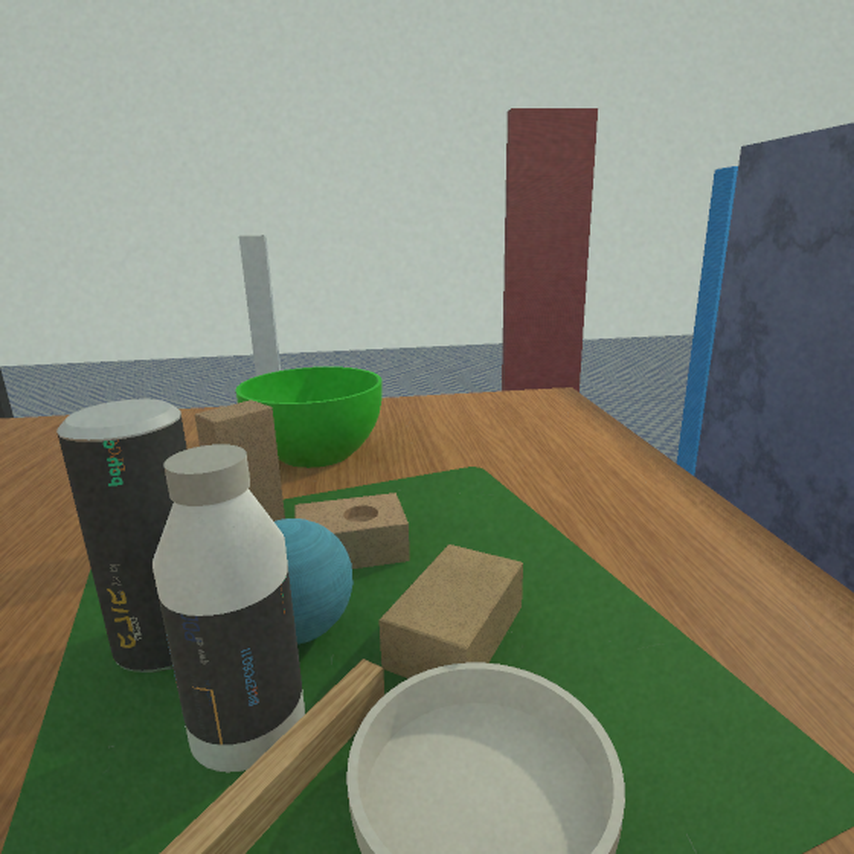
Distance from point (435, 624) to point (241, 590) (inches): 4 inches
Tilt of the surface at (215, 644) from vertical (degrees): 0 deg
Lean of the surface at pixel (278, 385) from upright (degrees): 5 deg
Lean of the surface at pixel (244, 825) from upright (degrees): 0 deg
